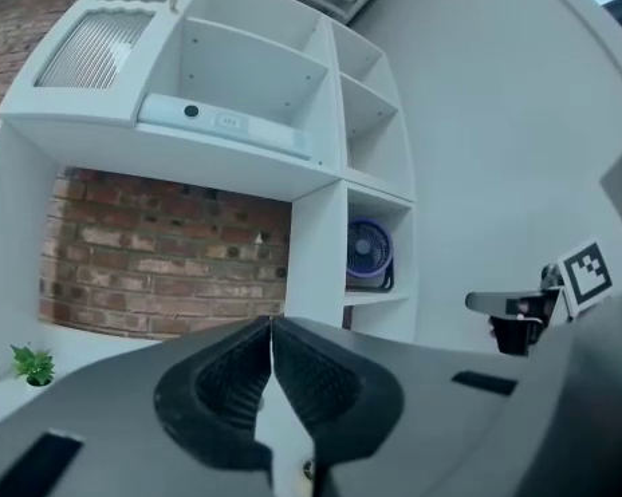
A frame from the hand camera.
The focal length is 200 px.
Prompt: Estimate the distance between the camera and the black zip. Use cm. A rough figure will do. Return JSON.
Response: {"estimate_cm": null}

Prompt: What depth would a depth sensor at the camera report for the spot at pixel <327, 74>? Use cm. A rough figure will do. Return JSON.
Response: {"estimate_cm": 44}

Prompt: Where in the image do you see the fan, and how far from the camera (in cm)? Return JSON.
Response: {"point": [369, 256], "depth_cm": 53}

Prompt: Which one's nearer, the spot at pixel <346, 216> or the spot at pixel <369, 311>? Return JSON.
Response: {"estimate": "spot at pixel <346, 216>"}

